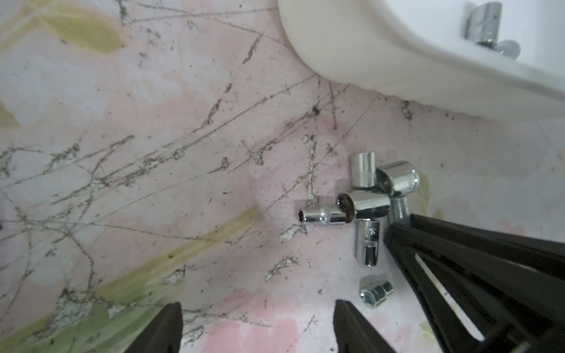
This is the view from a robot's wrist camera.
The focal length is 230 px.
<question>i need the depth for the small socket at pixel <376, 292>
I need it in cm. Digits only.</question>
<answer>14.8</answer>
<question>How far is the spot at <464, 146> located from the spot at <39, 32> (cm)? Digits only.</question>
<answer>25.8</answer>
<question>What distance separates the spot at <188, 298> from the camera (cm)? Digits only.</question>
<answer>11.0</answer>
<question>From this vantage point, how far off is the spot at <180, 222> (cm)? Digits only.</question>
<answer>10.9</answer>
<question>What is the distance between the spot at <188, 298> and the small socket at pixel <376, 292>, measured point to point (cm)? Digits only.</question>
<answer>11.1</answer>
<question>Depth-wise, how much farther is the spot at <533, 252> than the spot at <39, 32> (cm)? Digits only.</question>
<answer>3.0</answer>
